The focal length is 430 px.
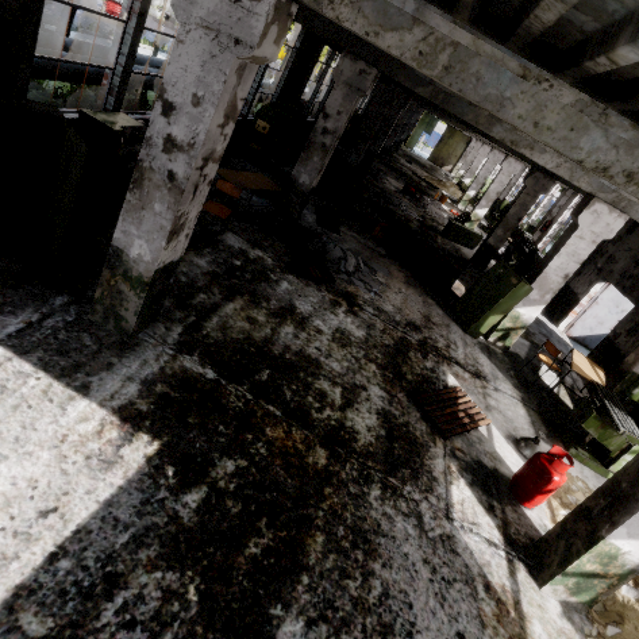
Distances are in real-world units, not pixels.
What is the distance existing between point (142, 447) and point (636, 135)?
4887 mm

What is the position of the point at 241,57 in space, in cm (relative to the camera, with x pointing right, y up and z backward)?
(-67, 226, -353)

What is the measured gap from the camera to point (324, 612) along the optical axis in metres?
3.86

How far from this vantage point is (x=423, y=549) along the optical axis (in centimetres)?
481

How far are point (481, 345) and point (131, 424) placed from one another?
795 centimetres

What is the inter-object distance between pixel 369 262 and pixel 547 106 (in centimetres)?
771

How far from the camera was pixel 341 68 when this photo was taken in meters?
8.57

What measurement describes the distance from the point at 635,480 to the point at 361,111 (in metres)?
30.2

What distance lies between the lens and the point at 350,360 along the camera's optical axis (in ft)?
22.9

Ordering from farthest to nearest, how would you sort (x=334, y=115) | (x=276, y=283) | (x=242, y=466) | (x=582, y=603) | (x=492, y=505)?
(x=334, y=115) → (x=276, y=283) → (x=492, y=505) → (x=582, y=603) → (x=242, y=466)

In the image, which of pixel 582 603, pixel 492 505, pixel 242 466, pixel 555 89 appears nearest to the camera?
pixel 555 89

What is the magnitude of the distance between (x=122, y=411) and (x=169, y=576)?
1.57 m

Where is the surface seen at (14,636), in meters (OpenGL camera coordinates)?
(-1.84, -1.90, -2.93)

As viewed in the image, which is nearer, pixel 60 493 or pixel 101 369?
pixel 60 493

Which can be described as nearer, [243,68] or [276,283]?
[243,68]

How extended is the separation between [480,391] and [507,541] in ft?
10.3

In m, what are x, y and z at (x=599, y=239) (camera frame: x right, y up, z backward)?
(5.91, 1.70, -8.72)

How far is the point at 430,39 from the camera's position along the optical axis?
10.3 ft

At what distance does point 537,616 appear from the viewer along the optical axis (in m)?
4.82

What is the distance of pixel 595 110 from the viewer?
9.78 ft

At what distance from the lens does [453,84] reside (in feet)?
10.8

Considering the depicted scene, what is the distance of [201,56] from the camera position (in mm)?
3571
